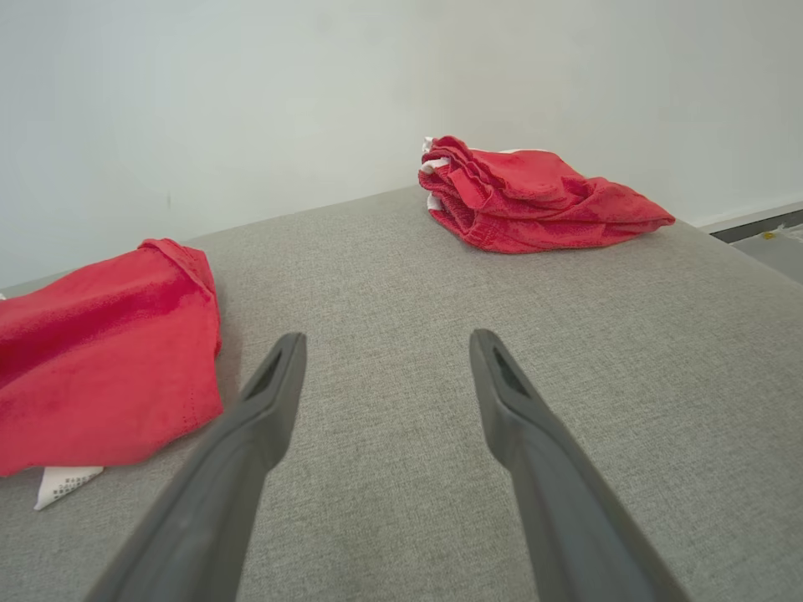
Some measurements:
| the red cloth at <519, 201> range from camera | 0.275 meters. |
